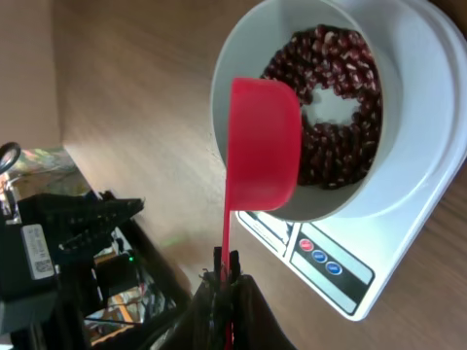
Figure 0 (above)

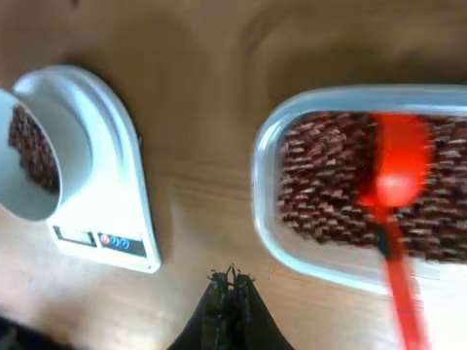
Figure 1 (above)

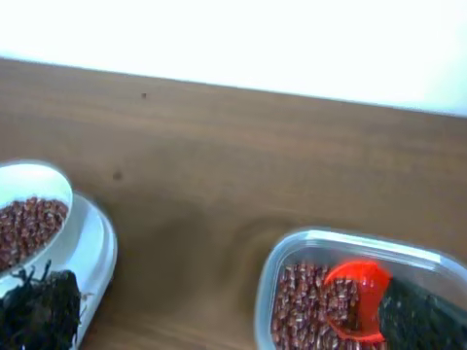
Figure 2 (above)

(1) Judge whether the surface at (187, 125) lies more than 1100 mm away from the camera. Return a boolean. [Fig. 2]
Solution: false
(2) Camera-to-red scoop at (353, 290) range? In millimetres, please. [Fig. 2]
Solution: 246
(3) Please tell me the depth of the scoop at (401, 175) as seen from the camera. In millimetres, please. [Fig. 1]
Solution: 177
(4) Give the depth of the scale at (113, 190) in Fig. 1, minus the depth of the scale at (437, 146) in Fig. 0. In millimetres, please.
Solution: 146
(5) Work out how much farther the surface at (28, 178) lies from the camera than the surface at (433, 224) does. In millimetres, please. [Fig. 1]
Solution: 133
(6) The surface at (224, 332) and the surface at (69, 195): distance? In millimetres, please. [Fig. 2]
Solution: 176
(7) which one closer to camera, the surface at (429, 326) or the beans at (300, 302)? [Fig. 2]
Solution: surface at (429, 326)
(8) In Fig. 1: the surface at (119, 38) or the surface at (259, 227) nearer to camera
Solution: surface at (259, 227)
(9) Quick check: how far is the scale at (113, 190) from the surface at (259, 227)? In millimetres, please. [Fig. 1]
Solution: 168
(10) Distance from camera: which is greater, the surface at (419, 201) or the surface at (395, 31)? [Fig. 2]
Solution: surface at (395, 31)
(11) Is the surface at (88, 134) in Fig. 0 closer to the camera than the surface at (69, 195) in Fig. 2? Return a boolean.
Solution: false
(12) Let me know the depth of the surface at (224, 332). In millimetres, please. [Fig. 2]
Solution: 267
